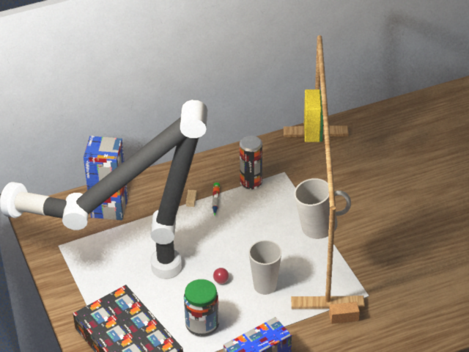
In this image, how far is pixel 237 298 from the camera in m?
3.002

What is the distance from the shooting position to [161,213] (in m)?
2.923

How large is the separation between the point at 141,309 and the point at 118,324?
0.064 metres

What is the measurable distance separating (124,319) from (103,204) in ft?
1.164

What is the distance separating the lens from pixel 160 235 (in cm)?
295.0

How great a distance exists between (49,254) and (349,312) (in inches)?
27.68

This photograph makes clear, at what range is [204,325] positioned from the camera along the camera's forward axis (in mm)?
2894

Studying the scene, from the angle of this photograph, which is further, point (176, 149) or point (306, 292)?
point (306, 292)

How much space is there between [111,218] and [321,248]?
0.495 meters

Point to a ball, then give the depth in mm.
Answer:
(220, 275), 3007 mm

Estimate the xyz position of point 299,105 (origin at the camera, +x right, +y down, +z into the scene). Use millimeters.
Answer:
(172, -185, 3598)

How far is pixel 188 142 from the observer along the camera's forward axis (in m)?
2.765

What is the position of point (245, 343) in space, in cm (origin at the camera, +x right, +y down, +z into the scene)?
(2.4, 34.7, 281.9)

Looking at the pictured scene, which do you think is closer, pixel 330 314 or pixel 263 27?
pixel 330 314

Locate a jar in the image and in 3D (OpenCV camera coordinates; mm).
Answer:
[201, 307], at (-69, 277, 2859)

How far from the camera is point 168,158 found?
354.0 centimetres

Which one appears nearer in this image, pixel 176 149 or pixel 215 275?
pixel 176 149

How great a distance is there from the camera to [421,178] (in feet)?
10.711

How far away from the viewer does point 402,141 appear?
3357 mm
